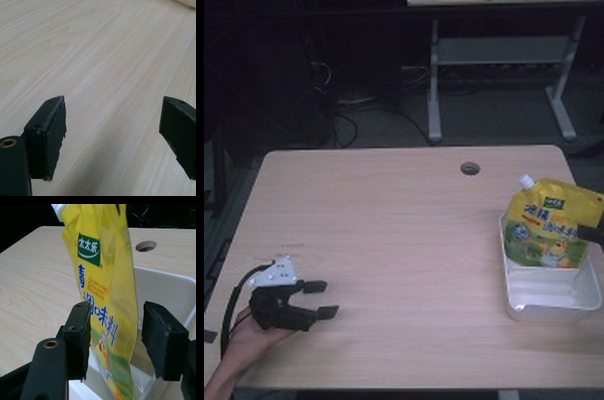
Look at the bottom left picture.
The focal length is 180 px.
The depth of point column 187, row 295 is one hundred ninety-three millimetres.
In this image, the depth of point column 165, row 254 is roughly three hundred seventy-seven millimetres.
Along the camera's viewing axis, point column 60, row 320 is three hundred thirty-three millimetres out.
Point column 24, row 330 appears at a camera distance of three hundred forty-two millimetres.
By my estimate, point column 161, row 232 is four hundred forty-five millimetres from the camera.
